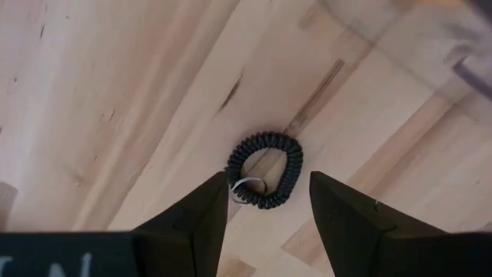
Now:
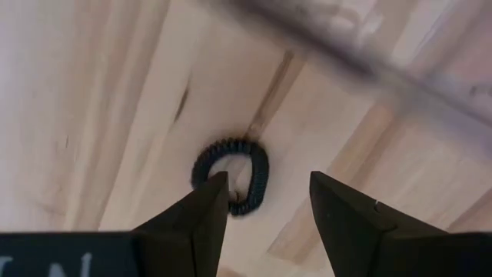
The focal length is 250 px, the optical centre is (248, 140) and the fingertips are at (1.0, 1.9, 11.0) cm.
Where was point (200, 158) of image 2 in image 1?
[239, 147]
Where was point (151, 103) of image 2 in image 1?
[200, 91]
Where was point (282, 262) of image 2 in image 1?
[294, 260]
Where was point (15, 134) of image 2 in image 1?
[64, 101]
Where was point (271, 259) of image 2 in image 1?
[284, 256]
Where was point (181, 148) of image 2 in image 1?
[222, 135]
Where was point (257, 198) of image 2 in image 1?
[285, 191]
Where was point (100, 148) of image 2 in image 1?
[142, 126]
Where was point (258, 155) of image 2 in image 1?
[294, 150]
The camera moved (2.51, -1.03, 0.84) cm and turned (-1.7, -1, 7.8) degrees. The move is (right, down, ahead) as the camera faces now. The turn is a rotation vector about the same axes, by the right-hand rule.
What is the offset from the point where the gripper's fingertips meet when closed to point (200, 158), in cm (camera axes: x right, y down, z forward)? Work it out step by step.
In image 1: (239, 147)
Lens distortion: small
Without the rotation = (239, 147) rotated by (1.7, 1, -7.8) degrees = (244, 140)
Disparity in x = 244 - 200 = 44 px
Pixels from centre = 244 - 248 = -4 px
Depth = (focal length * move right - pixels from centre * move ahead) / disparity = (250 * 2.51 - (-4) * 0.84) / 44 = (627.5 - (-3.36)) / 44 = 630.86 / 44 = 14.3 cm
Right of the camera = (x - centre x) * depth / focal length = (200 - 248) * 14.3 / 250 = -2.7 cm
Down from the camera = (y - centre y) * depth / focal length = (158 - 140) * 14.3 / 250 = 1.0 cm
Offset = (right, down, depth) - fingertips = (-2.7, 1.0, 14.3) - (1.0, 1.9, 11.0) = (-3.7, -0.9, 3.3) cm
Between the fingers? no
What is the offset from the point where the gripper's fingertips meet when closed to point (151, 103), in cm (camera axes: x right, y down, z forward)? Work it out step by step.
In image 1: (200, 91)
Lens distortion: small
Without the rotation = (200, 91) rotated by (1.7, 1, -7.8) degrees = (198, 90)
Disparity in x = 198 - 151 = 47 px
Pixels from centre = 198 - 248 = -50 px
Depth = (focal length * move right - pixels from centre * move ahead) / disparity = (250 * 2.51 - (-50) * 0.84) / 47 = (627.5 - (-42)) / 47 = 669.5 / 47 = 14.2 cm
Right of the camera = (x - centre x) * depth / focal length = (151 - 248) * 14.2 / 250 = -5.5 cm
Down from the camera = (y - centre y) * depth / focal length = (103 - 140) * 14.2 / 250 = -2.1 cm
Offset = (right, down, depth) - fingertips = (-5.5, -2.1, 14.2) - (1.0, 1.9, 11.0) = (-6.5, -4.0, 3.2) cm
Between the fingers? no
